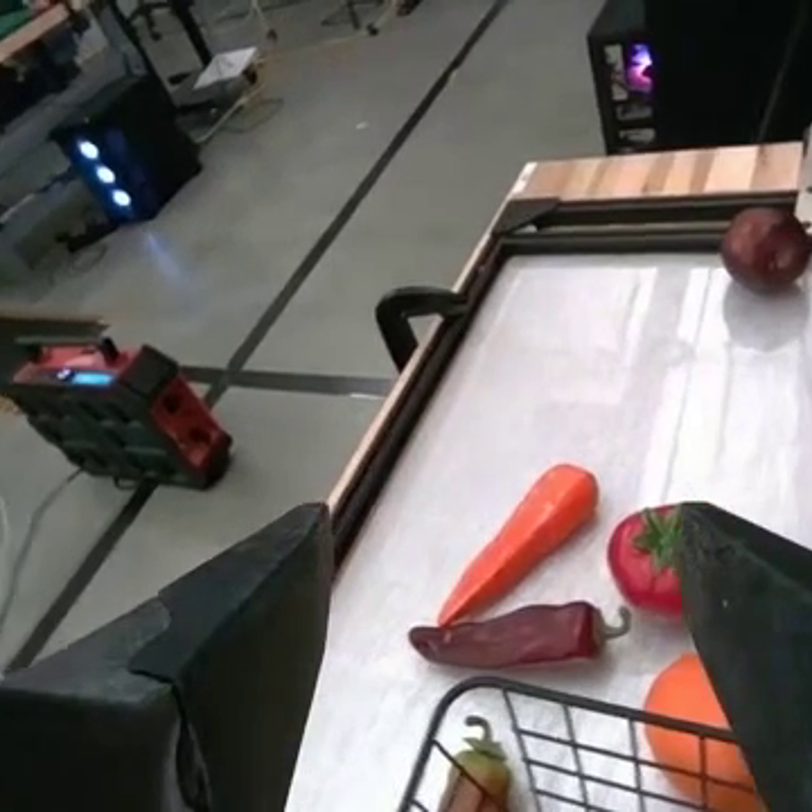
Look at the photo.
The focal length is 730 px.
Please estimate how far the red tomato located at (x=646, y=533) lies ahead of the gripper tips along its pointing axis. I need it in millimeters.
Around 283mm forward.
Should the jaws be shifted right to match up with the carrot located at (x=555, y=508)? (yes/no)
Yes
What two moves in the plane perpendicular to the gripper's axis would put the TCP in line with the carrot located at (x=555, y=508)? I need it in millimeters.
Go 70mm right and 176mm down.
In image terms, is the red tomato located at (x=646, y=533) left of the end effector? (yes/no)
No
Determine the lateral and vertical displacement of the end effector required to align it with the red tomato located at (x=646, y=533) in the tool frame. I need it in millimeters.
Shift 112mm right and 157mm down.
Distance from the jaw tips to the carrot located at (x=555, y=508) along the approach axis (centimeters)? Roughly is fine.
The carrot located at (x=555, y=508): 35cm.
